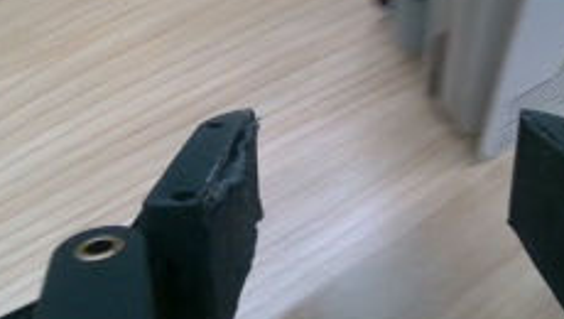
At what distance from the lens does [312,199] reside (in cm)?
14.1

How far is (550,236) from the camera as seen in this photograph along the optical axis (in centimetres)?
8.2

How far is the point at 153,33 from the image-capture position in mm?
190

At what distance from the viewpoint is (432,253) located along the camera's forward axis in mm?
128

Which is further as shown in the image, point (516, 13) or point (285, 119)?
point (285, 119)

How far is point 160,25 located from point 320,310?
11.8 cm

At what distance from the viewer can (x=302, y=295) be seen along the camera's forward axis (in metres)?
0.127

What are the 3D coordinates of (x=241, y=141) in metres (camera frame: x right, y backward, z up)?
(-0.007, -0.092, 0.003)

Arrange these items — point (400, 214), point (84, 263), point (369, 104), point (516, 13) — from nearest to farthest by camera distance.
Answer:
1. point (84, 263)
2. point (516, 13)
3. point (400, 214)
4. point (369, 104)

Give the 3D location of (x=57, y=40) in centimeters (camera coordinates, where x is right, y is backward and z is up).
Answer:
(-7.9, -19.4, 4.3)

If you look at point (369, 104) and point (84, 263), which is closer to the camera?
point (84, 263)

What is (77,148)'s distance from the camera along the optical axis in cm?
16.3

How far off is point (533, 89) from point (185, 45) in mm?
113

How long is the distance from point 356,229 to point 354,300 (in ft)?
0.060

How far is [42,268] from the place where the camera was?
0.141 meters

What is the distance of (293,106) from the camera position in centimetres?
16.1

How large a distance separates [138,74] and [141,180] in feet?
0.140

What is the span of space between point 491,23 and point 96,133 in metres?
0.117

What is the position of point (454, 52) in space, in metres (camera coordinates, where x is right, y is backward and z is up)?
(0.044, -0.130, 0.027)

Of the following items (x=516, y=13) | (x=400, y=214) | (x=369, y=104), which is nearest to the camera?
(x=516, y=13)

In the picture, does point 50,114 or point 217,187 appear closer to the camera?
point 217,187

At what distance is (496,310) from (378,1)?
10.6 centimetres

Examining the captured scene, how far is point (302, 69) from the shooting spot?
170 millimetres
